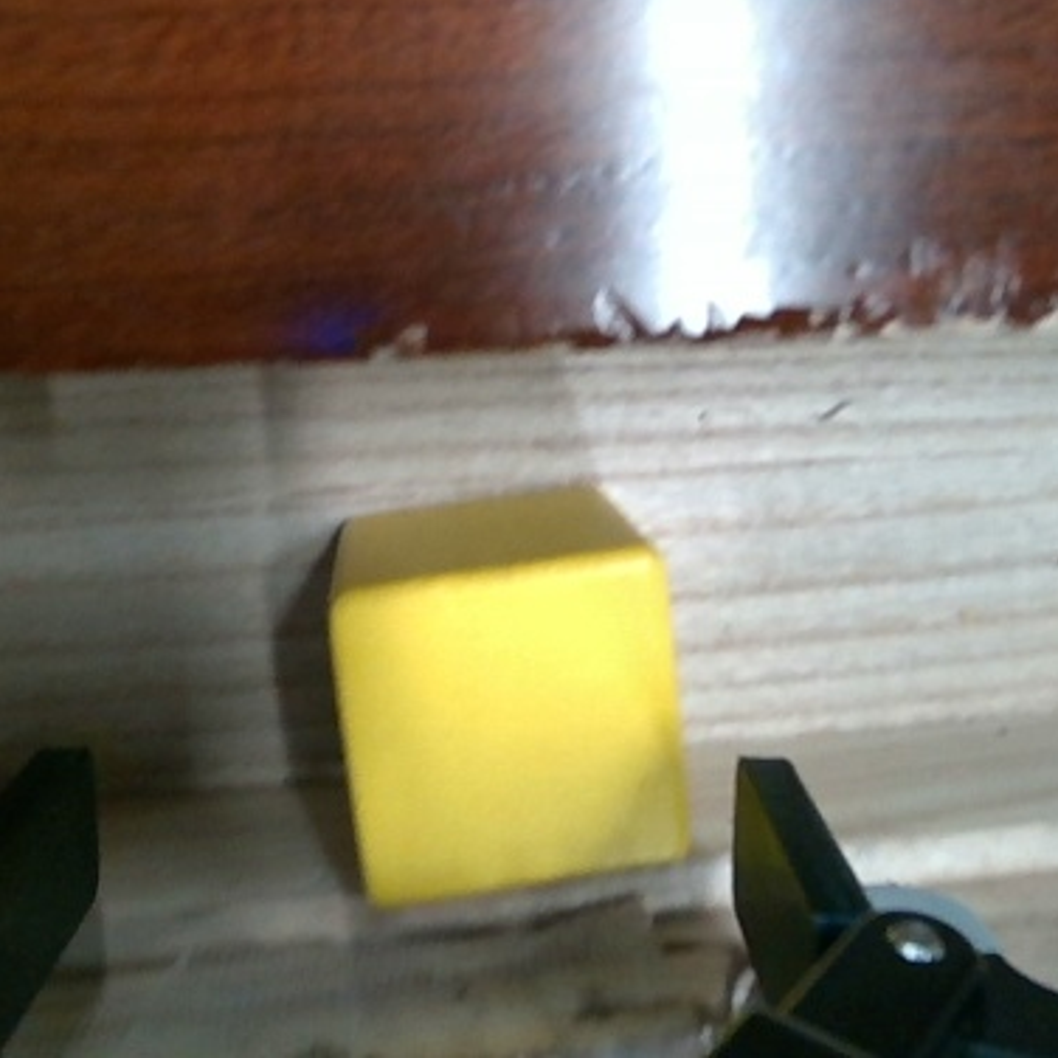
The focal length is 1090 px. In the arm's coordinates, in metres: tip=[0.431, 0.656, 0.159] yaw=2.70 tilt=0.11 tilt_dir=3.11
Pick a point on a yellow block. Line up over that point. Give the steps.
Yellow block: at (505, 665)
Where the gripper would land: (425, 783)
Gap right in the image ≈ 0.012 m
Gap up in the image ≈ 0.020 m
Image right, in the arm's axes = (cos(yaw), sin(yaw)) = (cos(2.70), sin(2.70)) = (-0.904, 0.427)
Image up, in the arm's axes = (-sin(yaw), cos(yaw)) = (-0.427, -0.904)
Move = gap right × image right + gap up × image up = 0.012 × (-0.904, 0.427) + 0.020 × (-0.427, -0.904) = (-0.019, -0.013) m
Target = tip + move = (0.431, 0.656) + (-0.019, -0.013) = (0.412, 0.643) m
Length of the move = √((-0.019)² + (-0.013)²) = 0.023 m
Lined up to begin with (within 0.02 m)? 0.023 ≥ 0.02, so no
